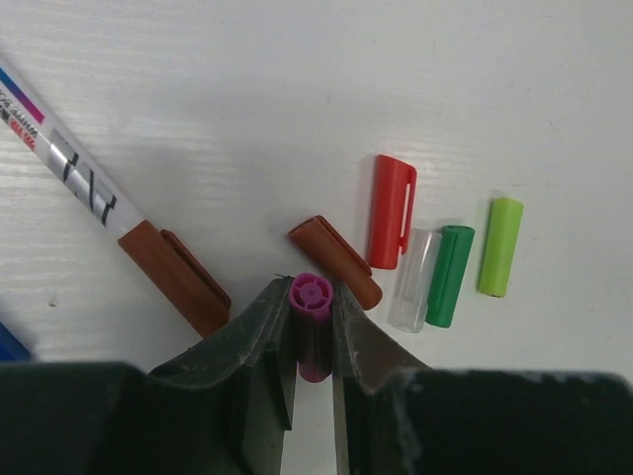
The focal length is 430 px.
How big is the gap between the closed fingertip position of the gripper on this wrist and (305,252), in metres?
0.01

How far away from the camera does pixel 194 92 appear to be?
134mm

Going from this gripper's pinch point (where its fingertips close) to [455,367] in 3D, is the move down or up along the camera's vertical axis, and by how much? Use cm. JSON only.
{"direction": "down", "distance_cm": 3.9}

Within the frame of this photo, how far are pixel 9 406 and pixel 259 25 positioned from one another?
13.5 centimetres

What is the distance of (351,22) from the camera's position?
15.1cm

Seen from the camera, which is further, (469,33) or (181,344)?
(469,33)

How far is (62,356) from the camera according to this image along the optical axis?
0.13m

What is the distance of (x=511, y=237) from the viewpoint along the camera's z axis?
0.18 m

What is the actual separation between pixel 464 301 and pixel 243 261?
9.8cm

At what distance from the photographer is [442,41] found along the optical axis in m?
0.17

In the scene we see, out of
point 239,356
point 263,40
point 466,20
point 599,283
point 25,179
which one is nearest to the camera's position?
point 239,356

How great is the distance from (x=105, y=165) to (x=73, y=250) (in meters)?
0.03

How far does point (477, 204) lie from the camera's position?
0.18m

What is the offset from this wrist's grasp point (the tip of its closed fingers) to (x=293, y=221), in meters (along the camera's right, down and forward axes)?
(-0.007, -0.024, 0.001)

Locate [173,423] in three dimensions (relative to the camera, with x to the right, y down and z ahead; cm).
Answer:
(-1.5, 1.9, 4.5)

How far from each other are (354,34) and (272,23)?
0.099ft

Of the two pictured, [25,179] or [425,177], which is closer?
[25,179]

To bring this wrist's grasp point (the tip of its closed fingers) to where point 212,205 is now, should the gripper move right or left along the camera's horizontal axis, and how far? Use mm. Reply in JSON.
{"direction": "left", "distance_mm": 33}

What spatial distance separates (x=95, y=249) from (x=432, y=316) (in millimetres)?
123

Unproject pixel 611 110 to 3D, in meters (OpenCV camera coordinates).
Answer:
(0.145, -0.062, 0.206)

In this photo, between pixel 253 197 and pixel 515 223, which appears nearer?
pixel 253 197

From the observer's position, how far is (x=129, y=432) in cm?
3.6

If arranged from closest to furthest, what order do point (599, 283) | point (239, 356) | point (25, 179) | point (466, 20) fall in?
point (239, 356)
point (25, 179)
point (466, 20)
point (599, 283)

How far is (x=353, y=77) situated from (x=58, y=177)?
0.10 m

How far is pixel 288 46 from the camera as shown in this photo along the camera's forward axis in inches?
5.67

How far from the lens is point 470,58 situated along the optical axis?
0.17m

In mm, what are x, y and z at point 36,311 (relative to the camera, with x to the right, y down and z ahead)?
(-81, 21, 124)
